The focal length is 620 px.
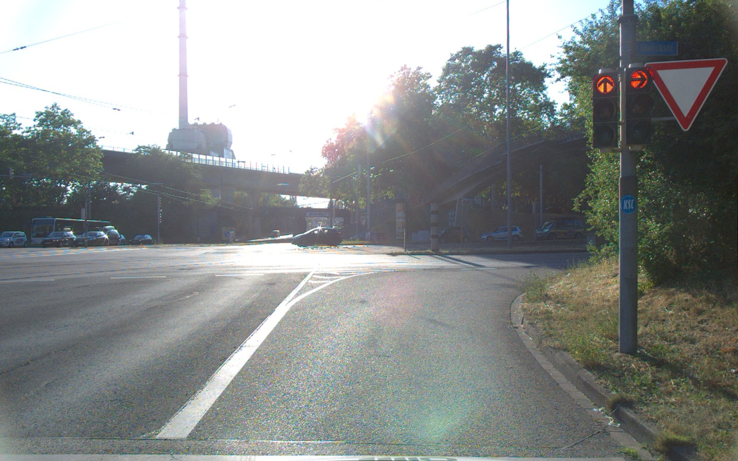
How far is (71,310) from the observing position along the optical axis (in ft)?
36.8

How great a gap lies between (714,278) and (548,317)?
257cm

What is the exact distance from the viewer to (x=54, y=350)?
7.67 metres

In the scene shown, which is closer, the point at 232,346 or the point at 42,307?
the point at 232,346

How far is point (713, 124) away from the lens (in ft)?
27.8

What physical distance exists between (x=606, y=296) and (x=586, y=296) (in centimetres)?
49

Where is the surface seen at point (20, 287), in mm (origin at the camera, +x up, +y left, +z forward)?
(-1446, 8758, 15339)

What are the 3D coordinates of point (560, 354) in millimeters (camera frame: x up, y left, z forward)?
(-1405, -2146, 7167)

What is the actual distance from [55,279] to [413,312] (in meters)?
12.0

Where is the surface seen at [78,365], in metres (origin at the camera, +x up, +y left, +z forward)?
(-1.45, 3.26, 6.83)

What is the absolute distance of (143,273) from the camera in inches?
783

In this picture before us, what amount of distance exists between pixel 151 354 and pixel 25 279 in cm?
1305

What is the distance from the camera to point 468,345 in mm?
8090

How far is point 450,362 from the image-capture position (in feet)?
23.3

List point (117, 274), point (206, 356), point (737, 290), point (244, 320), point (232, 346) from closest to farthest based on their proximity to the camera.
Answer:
point (206, 356), point (232, 346), point (737, 290), point (244, 320), point (117, 274)

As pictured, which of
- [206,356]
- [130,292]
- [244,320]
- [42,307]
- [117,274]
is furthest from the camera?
[117,274]

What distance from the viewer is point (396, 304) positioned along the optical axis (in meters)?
12.3

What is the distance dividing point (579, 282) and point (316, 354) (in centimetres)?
884

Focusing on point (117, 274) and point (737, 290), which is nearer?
point (737, 290)

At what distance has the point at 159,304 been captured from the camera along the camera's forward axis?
1218 cm

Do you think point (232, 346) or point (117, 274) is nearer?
point (232, 346)

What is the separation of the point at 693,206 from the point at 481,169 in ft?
156

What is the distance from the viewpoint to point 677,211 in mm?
9782
